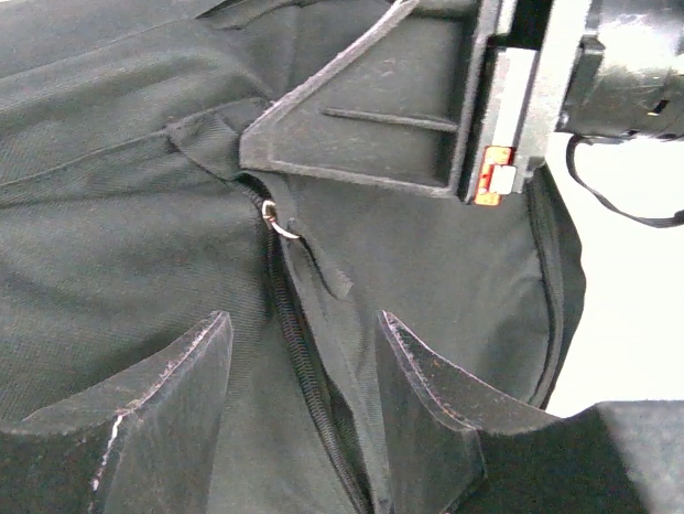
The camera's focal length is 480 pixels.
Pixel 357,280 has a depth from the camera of 265 millimetres.
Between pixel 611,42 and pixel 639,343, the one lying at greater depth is pixel 639,343.
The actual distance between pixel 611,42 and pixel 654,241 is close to 541 millimetres.
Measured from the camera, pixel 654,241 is 596 millimetres away.
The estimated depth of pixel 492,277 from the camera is 328 millimetres.
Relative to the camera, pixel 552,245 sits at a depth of 343 millimetres.
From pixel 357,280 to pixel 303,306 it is 57 millimetres.
